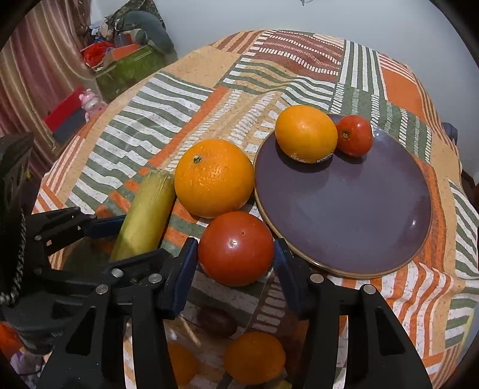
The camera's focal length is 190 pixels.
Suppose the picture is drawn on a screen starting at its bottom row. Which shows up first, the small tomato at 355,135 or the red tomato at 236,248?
the red tomato
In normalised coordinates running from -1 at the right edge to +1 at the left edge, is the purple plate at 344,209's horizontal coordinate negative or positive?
negative
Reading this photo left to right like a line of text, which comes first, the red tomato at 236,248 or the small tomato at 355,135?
the red tomato
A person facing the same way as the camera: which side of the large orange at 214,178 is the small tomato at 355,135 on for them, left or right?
right
